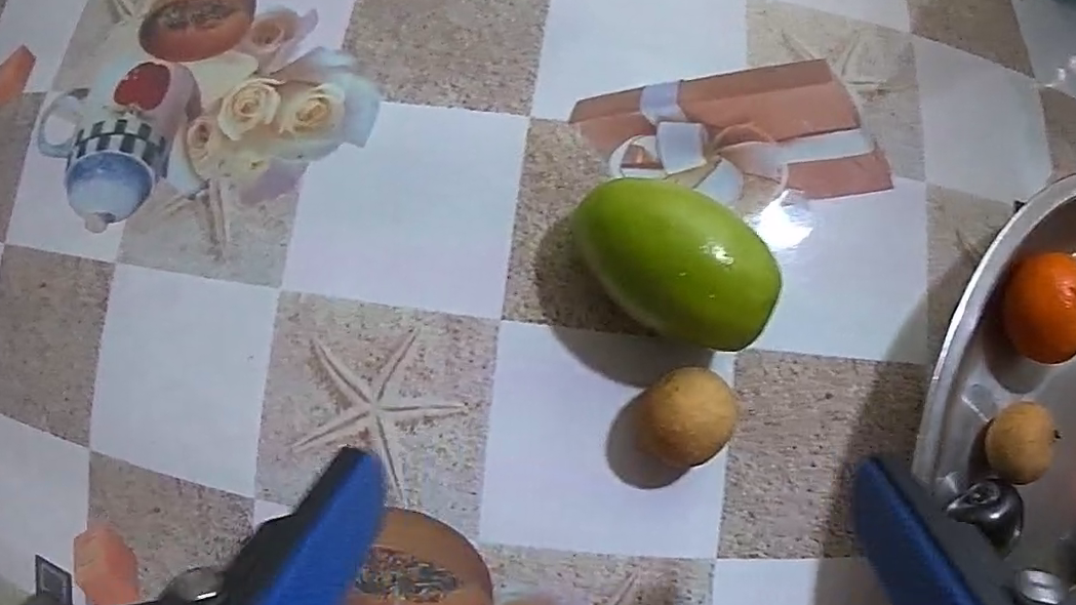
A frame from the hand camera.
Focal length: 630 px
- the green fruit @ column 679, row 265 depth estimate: 5.9 inches
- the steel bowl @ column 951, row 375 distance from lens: 5.9 inches
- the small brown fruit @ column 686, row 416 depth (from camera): 5.9 inches
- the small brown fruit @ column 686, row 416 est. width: 1.1 inches
